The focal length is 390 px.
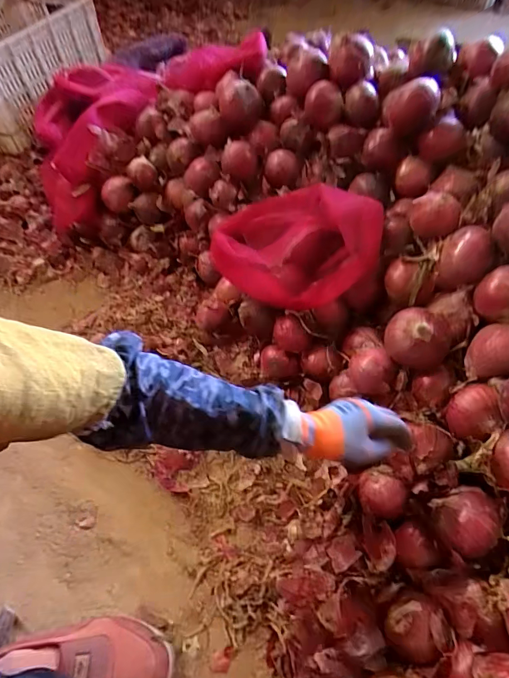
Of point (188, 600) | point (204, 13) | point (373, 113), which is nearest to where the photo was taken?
point (188, 600)

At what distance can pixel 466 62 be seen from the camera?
2.111ft

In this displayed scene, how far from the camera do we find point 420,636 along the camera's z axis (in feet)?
1.546

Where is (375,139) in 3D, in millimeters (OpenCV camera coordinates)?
(218, -358, 693)

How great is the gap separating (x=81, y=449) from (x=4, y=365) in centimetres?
52.4

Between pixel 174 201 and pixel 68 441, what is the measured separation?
556 millimetres

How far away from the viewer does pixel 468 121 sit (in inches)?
25.72

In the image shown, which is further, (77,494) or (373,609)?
(77,494)

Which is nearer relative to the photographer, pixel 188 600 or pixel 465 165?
pixel 188 600

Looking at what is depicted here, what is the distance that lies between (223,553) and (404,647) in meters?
0.263

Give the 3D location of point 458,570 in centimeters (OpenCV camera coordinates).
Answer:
(26.4, 29.9, 49.9)

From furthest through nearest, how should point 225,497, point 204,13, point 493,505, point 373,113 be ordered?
point 204,13
point 373,113
point 225,497
point 493,505

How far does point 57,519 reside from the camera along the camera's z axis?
0.624 meters

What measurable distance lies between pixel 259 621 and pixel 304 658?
72mm

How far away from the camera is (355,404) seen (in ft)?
1.486

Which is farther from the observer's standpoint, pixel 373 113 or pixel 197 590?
pixel 373 113

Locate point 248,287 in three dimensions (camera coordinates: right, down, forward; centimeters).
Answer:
(-1.1, -9.6, 71.5)

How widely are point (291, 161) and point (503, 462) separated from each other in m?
0.636

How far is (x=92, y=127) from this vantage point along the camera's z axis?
35.65 inches

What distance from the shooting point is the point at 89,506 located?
63.7 centimetres

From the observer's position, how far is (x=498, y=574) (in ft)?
1.542

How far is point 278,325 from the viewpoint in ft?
2.308

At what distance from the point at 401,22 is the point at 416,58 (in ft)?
5.381
